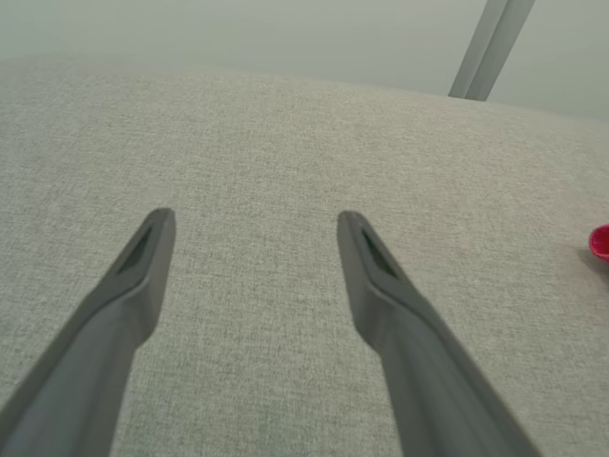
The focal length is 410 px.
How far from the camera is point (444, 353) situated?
0.237 ft

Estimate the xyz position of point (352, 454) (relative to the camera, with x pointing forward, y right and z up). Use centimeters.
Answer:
(16.0, 1.7, -8.4)

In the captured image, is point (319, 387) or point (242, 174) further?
point (242, 174)

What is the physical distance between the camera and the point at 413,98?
1.358 ft

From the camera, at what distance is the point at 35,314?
0.17 meters

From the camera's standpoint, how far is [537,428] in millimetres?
182

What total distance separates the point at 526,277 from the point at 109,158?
0.841 feet

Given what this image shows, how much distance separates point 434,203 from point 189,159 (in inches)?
6.34

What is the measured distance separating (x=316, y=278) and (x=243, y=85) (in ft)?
0.78

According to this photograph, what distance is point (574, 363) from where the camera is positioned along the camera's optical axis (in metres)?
0.21

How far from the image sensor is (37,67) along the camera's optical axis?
1.135 feet

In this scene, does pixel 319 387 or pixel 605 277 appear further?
pixel 605 277

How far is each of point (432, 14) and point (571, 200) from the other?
474 millimetres

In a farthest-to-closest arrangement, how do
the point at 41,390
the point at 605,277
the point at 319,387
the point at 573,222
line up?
the point at 573,222 → the point at 605,277 → the point at 319,387 → the point at 41,390

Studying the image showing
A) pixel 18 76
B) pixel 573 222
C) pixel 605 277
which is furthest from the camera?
pixel 18 76

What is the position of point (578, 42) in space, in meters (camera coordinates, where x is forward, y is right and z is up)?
(0.699, 0.442, 0.302)

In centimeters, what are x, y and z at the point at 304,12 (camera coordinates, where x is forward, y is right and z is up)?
(64.2, 0.1, 35.1)

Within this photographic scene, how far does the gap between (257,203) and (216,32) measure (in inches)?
21.18

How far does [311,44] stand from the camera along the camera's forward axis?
2.215ft

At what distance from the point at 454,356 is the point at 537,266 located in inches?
7.94

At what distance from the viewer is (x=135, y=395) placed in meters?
0.15

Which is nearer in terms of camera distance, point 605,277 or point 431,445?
point 431,445

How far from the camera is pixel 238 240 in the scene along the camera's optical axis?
0.22 m
